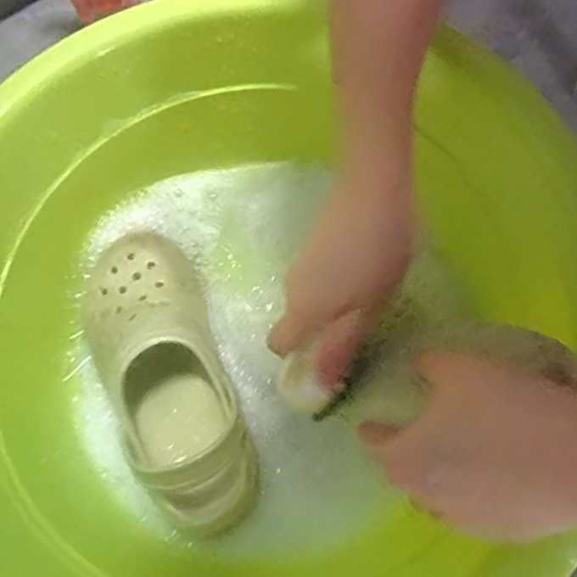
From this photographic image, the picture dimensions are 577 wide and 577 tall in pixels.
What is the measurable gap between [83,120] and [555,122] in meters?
0.35

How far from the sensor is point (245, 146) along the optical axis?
1.637 feet

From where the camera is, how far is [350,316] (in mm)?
318

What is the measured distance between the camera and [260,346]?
0.47m

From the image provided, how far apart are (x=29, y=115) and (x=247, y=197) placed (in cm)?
19.9

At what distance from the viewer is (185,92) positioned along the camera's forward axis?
1.479 ft

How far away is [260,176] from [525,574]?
1.261ft

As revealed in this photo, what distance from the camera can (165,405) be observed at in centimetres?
45.3

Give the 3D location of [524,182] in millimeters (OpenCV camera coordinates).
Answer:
(151, -68, 342)

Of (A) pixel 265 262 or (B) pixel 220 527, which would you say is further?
(A) pixel 265 262

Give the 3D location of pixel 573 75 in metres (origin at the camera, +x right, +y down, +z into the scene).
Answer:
(0.300, -0.224, 0.562)

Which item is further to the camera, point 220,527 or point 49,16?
point 49,16

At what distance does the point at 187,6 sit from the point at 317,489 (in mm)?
383

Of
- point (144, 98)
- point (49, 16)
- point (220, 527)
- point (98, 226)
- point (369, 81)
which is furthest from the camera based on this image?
point (49, 16)

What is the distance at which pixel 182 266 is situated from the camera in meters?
0.48

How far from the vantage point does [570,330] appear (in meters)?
0.32

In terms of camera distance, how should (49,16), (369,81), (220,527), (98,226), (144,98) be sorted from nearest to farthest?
(369,81) → (220,527) → (144,98) → (98,226) → (49,16)

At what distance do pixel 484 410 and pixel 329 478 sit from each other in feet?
0.68

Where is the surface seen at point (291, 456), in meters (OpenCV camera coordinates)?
(0.002, 0.136, 0.430)

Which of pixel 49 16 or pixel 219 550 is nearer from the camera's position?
pixel 219 550

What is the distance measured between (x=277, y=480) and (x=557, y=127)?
32.2 cm

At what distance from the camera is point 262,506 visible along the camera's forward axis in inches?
16.39

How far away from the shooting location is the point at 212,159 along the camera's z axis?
1.676ft
